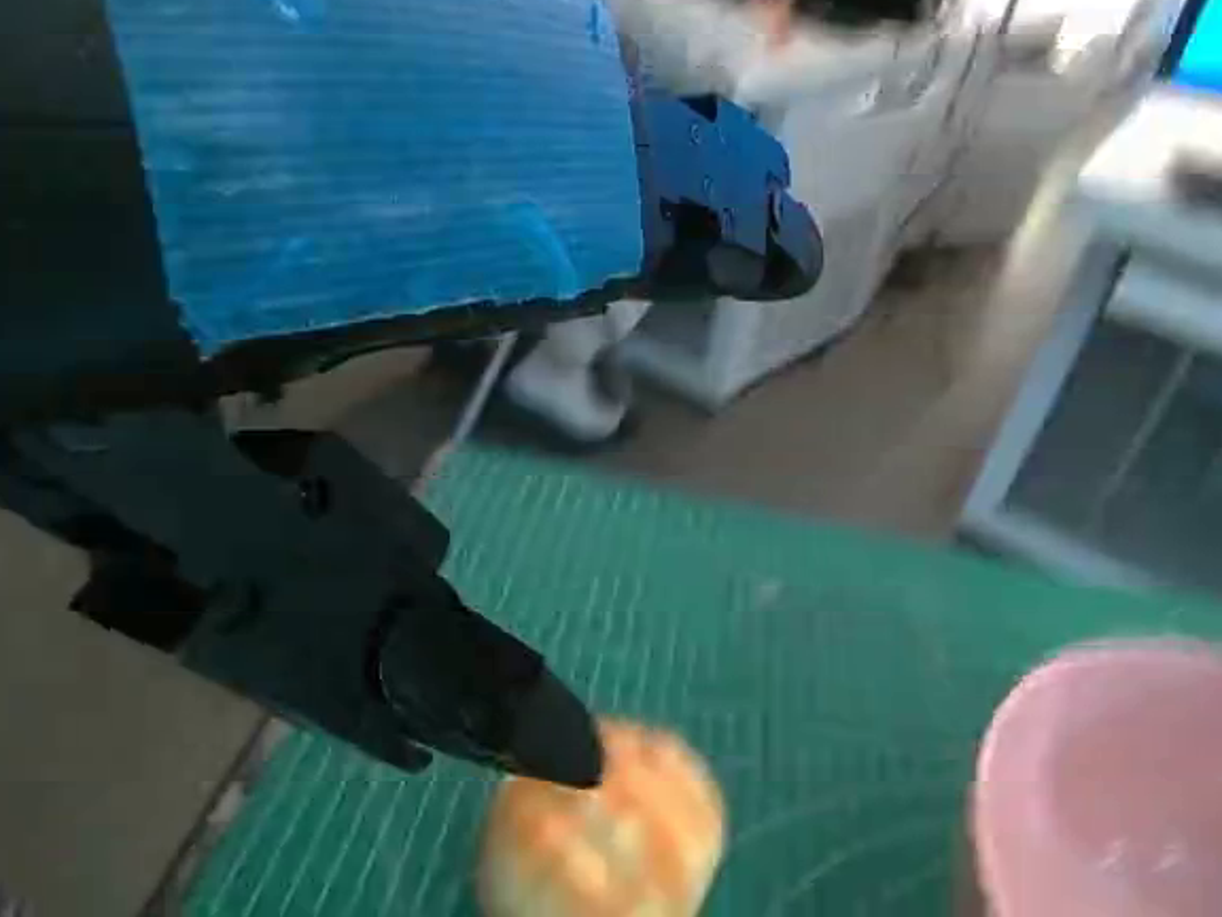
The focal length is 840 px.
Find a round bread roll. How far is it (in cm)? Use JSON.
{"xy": [603, 835], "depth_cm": 22.1}
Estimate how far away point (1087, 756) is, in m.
0.274
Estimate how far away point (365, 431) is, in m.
1.282
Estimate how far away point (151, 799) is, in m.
0.856
